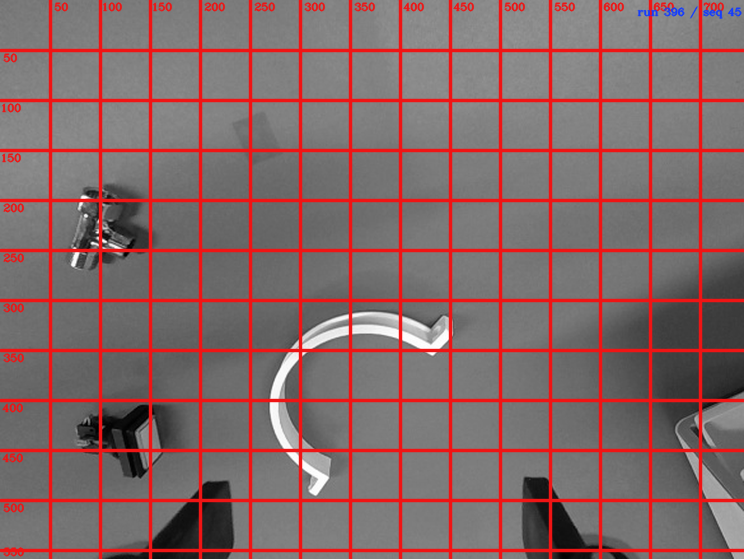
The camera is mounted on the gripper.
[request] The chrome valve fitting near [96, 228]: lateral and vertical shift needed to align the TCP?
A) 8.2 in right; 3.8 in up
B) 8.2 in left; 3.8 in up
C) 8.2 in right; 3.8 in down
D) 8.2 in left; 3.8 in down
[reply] B
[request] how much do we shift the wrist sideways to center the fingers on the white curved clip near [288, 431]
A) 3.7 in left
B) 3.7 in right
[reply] A
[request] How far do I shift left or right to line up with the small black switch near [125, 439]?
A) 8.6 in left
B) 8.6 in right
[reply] A
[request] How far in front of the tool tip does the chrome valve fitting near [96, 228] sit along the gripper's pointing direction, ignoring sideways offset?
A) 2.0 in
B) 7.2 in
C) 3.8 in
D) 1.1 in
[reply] B
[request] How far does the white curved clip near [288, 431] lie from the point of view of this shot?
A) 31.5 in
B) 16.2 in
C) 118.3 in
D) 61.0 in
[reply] B
